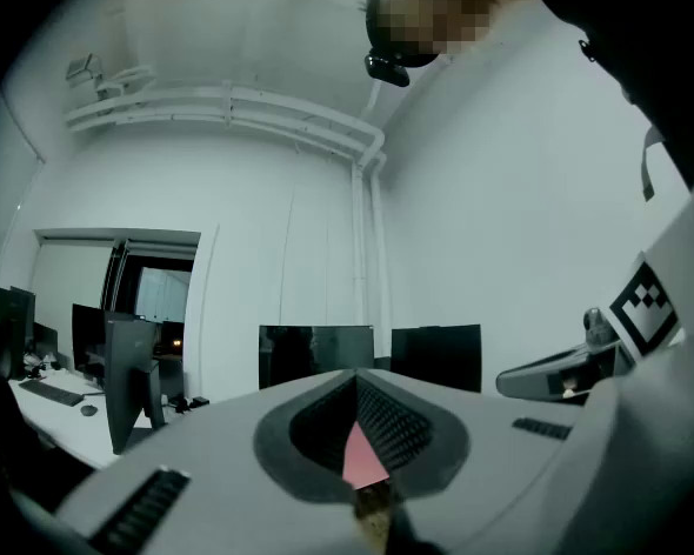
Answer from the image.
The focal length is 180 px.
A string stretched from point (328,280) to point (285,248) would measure 36.9 cm.
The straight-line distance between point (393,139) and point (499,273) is 205.6 cm.
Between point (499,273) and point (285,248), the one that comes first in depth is point (499,273).
